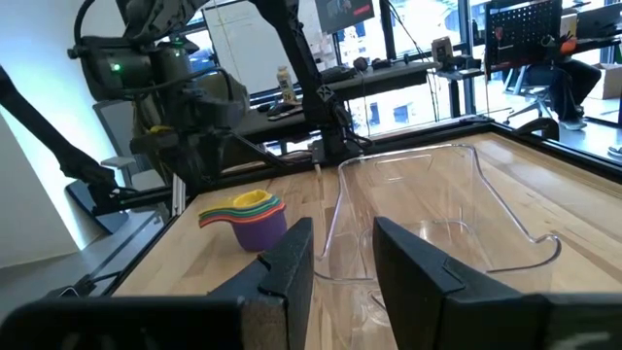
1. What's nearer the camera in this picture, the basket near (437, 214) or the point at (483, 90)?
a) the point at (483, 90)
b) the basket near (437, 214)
b
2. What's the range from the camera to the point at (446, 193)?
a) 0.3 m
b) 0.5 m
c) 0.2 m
b
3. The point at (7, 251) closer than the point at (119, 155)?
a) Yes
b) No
b
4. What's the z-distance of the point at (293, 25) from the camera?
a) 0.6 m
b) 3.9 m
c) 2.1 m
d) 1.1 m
a
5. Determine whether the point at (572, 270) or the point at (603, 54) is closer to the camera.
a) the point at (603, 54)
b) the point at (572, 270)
b
